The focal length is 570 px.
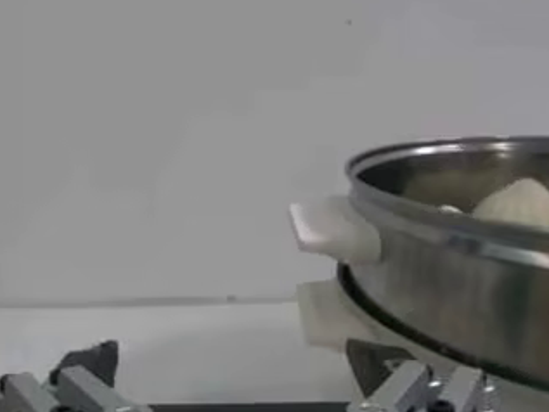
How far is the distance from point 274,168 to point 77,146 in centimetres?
22.8

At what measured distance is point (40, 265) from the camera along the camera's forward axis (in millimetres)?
659

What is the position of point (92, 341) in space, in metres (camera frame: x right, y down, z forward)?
(-0.195, 0.145, 0.586)

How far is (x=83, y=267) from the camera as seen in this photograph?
66.5 centimetres

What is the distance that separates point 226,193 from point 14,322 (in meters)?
0.289

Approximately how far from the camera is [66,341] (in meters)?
0.585

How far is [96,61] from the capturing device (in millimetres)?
610

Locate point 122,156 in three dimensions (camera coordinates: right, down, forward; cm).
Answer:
(-17.6, -5.6, 63.8)

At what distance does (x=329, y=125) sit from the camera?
65.5 centimetres

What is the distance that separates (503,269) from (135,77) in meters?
0.470

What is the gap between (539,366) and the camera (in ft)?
0.863

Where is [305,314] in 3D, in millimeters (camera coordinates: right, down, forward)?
(19, 70, 374)

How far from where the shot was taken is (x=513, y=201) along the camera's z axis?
42.9 centimetres

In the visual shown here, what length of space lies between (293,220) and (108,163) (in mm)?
351

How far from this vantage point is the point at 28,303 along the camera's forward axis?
26.31 inches

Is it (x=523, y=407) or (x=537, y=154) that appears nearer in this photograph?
(x=523, y=407)

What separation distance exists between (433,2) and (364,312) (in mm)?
426

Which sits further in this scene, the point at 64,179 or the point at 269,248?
the point at 269,248

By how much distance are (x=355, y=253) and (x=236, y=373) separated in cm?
26.8

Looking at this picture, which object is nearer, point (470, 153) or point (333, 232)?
point (333, 232)

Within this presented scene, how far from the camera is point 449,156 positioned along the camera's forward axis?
47.7cm

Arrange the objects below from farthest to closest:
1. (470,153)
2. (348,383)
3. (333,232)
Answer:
(348,383)
(470,153)
(333,232)

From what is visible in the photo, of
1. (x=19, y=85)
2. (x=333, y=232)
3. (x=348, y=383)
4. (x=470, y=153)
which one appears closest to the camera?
(x=333, y=232)
